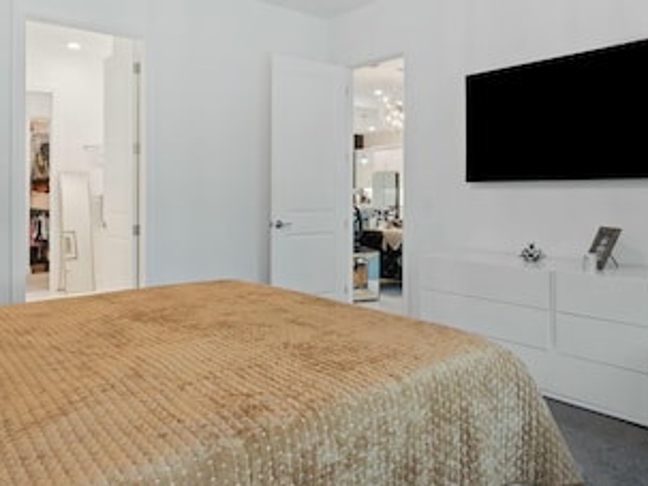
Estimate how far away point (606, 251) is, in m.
3.185
